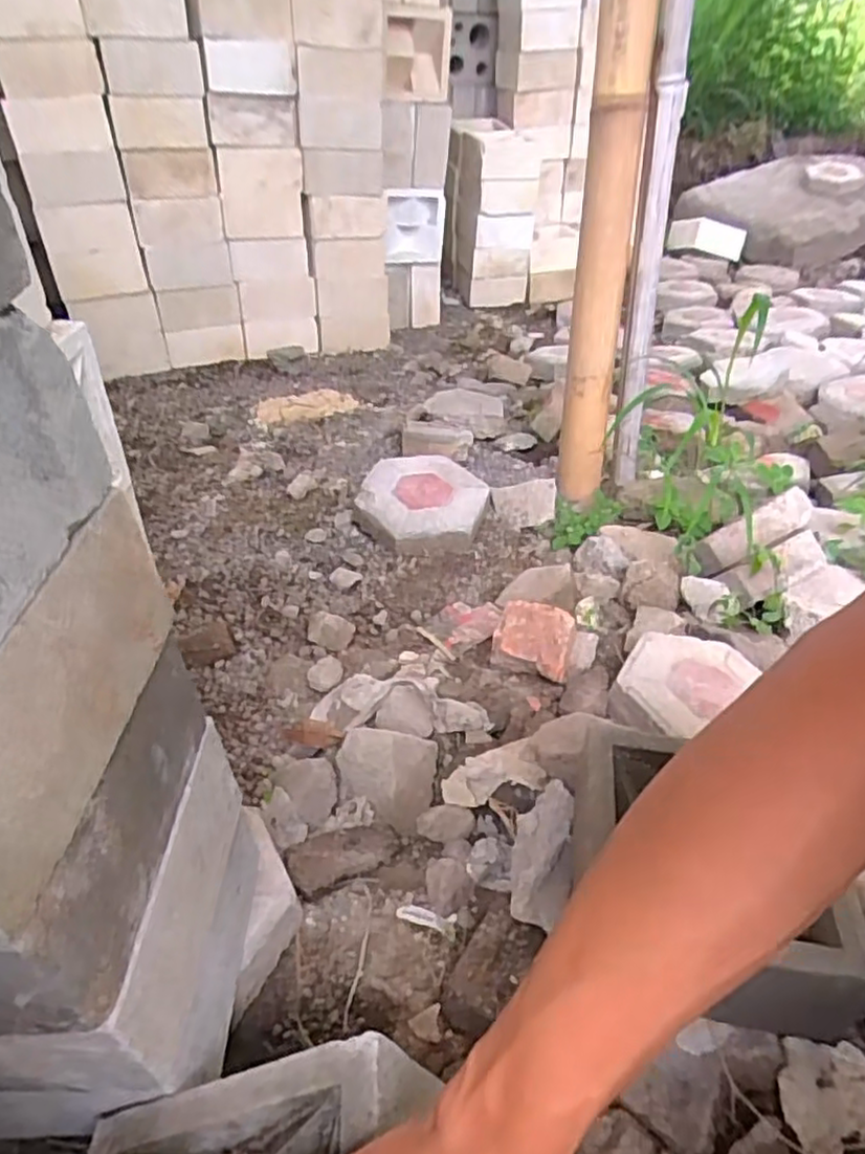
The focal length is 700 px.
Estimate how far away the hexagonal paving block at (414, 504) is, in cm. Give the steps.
Endpoints: (353, 502), (489, 501)
Actual size ≈ 21.9 cm
Size in pixels = sqrt((489 - 353)^2 + (502 - 501)^2) = 136 px
Depth = focal length * actual size / size in pixels = 700 * 21.9 / 136 = 112.7 cm
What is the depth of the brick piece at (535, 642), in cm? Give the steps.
Endpoints: (495, 632), (571, 648)
Actual size ≈ 9.6 cm
Size in pixels = sqrt((571 - 495)^2 + (648 - 632)^2) = 78 px
Depth = focal length * actual size / size in pixels = 700 * 9.6 / 78 = 86.2 cm
